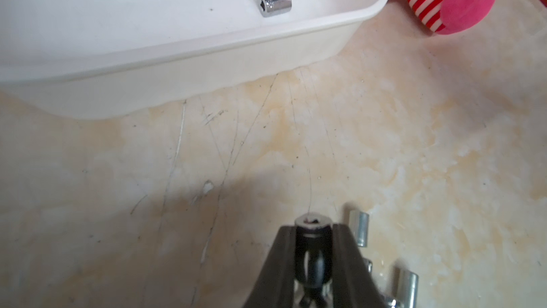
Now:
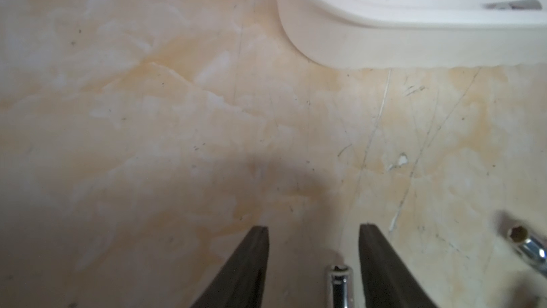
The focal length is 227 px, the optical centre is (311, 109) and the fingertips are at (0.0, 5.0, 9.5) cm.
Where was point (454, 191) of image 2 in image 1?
[264, 194]
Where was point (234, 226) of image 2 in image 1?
out of view
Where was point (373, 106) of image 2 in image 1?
[169, 147]
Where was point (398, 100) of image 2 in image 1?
[197, 131]
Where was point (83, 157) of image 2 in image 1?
out of view
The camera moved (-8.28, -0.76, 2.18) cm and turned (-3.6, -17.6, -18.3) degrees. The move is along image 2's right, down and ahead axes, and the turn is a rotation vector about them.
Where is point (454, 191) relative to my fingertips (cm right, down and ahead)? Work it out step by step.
Match in image 1: (264, 194)
Lens distortion: small
Without the rotation = (264, 194) rotated by (3.6, 17.6, 18.3) degrees = (313, 169)
Shift in x = 313 - 454 = -141 px
Pixels from centre = 313 - 311 = 2 px
Depth = (focal length * move right - pixels from centre * move ahead) / shift = (227 * (-8.28) - 2 * 2.18) / (-141) = (-1879.56 - 4.36) / (-141) = -1883.92 / (-141) = 13.4 cm
Right of the camera: about 8.5 cm
Down from the camera: about 4.5 cm
From the fingertips = (right, down, depth) - fingertips = (8.5, 4.5, 13.4) - (0.0, 5.0, 9.5) = (8.5, -0.5, 3.9) cm
Between the fingers? no
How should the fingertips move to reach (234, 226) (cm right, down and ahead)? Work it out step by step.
Match in image 1: out of view, so can't triangulate
Depth by eye: about 11.4 cm
Right of the camera: about -3.9 cm
Down from the camera: about 5.6 cm
From the fingertips = (right, down, depth) - fingertips = (-3.9, 5.6, 11.4) - (0.0, 5.0, 9.5) = (-3.9, 0.6, 1.9) cm
Between the fingers? maybe
